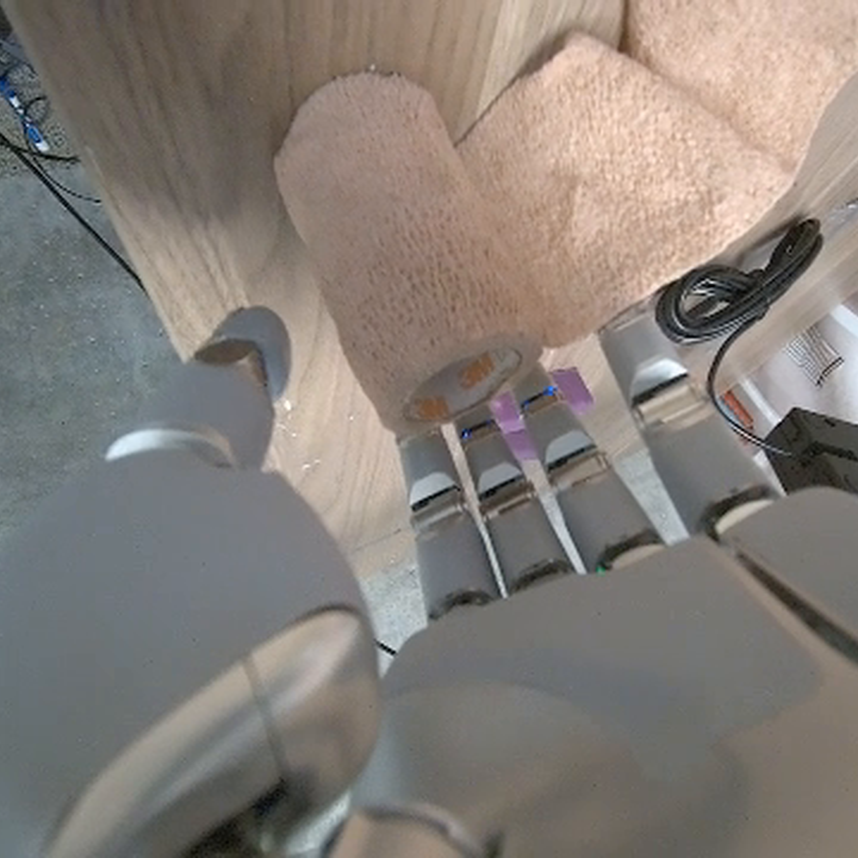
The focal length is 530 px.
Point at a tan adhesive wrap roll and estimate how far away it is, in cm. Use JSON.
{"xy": [425, 282], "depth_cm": 11.3}
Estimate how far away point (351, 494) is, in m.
0.44
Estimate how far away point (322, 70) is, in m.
0.13
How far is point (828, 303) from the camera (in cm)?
64.8
